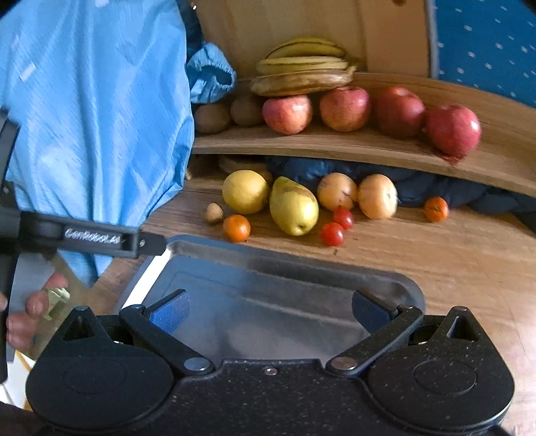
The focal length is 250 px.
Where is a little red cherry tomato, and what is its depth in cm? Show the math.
Position in the image: (332, 236)
Edge pixels: (331, 222), (331, 246)
Span in the image = 246 - 222 = 24 px
Real span ≈ 2.5 cm
Distance = focal length · real span / span in the image = 250 · 2.5 / 24 = 26.0 cm
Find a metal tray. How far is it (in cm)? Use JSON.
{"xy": [259, 303], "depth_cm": 23.7}
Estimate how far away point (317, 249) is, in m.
0.27
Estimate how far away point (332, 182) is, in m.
0.28
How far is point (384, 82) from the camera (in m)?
0.27
